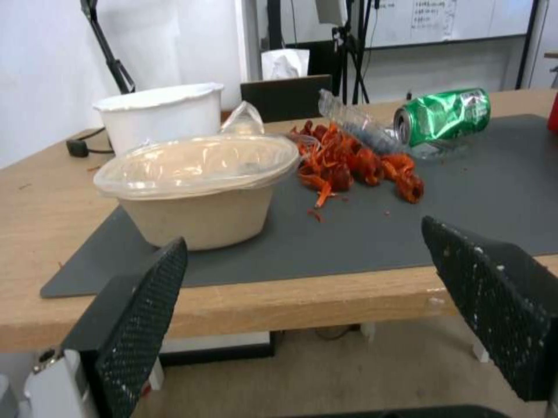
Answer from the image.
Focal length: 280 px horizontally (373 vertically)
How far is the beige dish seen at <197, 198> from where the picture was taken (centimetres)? 24.5cm.
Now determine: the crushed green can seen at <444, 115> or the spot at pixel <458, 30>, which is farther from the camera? The spot at pixel <458, 30>.
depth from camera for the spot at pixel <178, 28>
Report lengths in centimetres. 74.2cm.
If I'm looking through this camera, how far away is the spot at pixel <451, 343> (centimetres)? 115.8cm.
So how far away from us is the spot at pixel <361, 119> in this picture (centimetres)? 45.2cm.
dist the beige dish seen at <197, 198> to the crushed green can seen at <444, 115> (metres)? 0.417m.
